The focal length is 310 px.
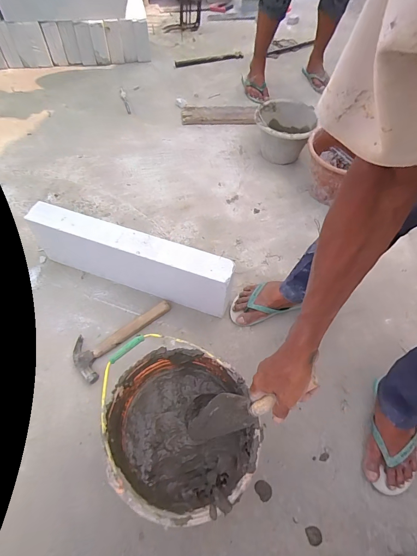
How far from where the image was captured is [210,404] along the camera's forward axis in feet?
1.907

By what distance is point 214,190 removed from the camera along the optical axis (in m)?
1.215

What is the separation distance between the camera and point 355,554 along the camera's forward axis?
65.3cm

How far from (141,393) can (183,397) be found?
0.092 metres

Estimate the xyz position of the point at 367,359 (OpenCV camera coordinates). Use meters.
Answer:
(0.440, 0.224, 0.861)

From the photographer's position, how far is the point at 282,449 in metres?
0.752

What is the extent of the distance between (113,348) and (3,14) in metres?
2.047

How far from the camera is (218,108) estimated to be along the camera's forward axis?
1.474m

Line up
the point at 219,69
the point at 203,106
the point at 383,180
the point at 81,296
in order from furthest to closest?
1. the point at 219,69
2. the point at 203,106
3. the point at 81,296
4. the point at 383,180

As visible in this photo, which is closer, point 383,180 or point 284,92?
point 383,180

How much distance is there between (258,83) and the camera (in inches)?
61.05

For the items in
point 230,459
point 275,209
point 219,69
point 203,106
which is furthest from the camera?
point 219,69

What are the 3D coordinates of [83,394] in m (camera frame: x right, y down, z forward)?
(-0.317, 0.294, 0.788)

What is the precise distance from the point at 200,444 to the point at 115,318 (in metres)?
0.435

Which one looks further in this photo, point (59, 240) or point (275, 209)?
point (275, 209)

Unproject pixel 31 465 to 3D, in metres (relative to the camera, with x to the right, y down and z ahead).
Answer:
(-0.396, 0.421, 0.698)

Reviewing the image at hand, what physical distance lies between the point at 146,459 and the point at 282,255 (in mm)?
722

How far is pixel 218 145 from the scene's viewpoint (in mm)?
1352

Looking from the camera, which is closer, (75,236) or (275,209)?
(75,236)

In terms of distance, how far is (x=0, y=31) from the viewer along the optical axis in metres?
1.545

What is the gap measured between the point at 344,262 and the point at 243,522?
0.624 m

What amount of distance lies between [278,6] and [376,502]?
1.761 meters

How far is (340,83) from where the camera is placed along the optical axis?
0.803 feet
